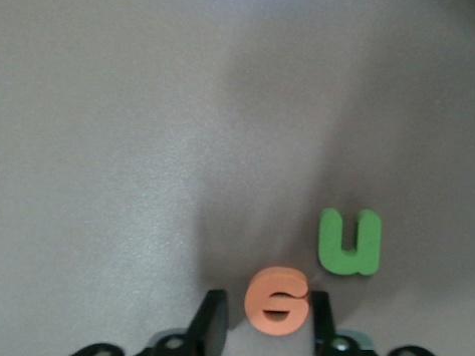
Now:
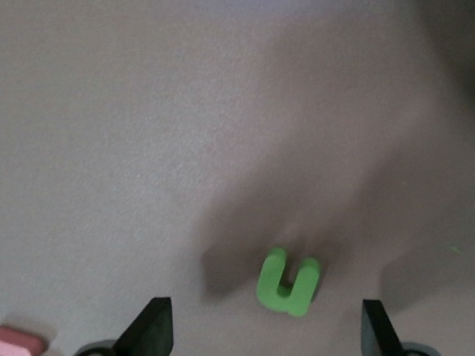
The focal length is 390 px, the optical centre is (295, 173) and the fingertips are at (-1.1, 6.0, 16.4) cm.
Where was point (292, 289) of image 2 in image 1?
[357, 246]
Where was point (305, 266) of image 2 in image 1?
[363, 219]
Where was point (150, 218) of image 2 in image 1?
[188, 215]
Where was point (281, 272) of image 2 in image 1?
[340, 232]
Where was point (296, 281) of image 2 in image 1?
[358, 237]
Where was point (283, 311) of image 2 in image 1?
[354, 272]
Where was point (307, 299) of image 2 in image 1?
[376, 252]
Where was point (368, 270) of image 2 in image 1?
[427, 203]
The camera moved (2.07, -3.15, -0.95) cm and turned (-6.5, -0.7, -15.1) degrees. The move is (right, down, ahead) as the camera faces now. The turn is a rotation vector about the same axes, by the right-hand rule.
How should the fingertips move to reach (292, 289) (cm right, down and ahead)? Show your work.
In image 1: (357, 246)
Lens distortion: small
Without the rotation = (357, 246) rotated by (6.5, 0.7, 15.1) degrees = (346, 216)
Shift in y = 216 - 289 = -73 px
Pixels from centre = 216 - 173 = 43 px
Depth = (focal length * move down - pixels from centre * move ahead) / shift = (390 * (-3.15) - 43 * (-0.95)) / (-73) = (-1228.5 - (-40.85)) / (-73) = -1187.65 / (-73) = 16.3 cm
Right of the camera = (x - centre x) * depth / focal length = (292 - 295) * 16.3 / 390 = -0.1 cm
Down from the camera = (y - centre y) * depth / focal length = (289 - 173) * 16.3 / 390 = 4.8 cm
From the fingertips = (right, down, depth) - fingertips = (-0.1, 4.8, 16.3) - (-1.1, 6.0, 16.4) = (1.0, -1.2, -0.1) cm
If I closed now, would that point be between the fingertips? maybe
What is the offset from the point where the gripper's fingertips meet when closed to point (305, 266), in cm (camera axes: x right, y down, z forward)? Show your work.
In image 1: (363, 219)
Lens distortion: small
Without the rotation = (363, 219) rotated by (6.5, 0.7, 15.1) degrees = (359, 192)
Shift in y = 192 - 266 = -74 px
Pixels from centre = 192 - 173 = 19 px
Depth = (focal length * move down - pixels from centre * move ahead) / shift = (390 * (-3.15) - 19 * (-0.95)) / (-74) = (-1228.5 - (-18.05)) / (-74) = -1210.45 / (-74) = 16.4 cm
Right of the camera = (x - centre x) * depth / focal length = (305 - 295) * 16.4 / 390 = 0.4 cm
Down from the camera = (y - centre y) * depth / focal length = (266 - 173) * 16.4 / 390 = 3.9 cm
From the fingertips = (right, down, depth) - fingertips = (0.4, 3.9, 16.4) - (-1.1, 6.0, 16.4) = (1.5, -2.1, 0.0) cm
If I closed now, would that point be between the fingertips? no
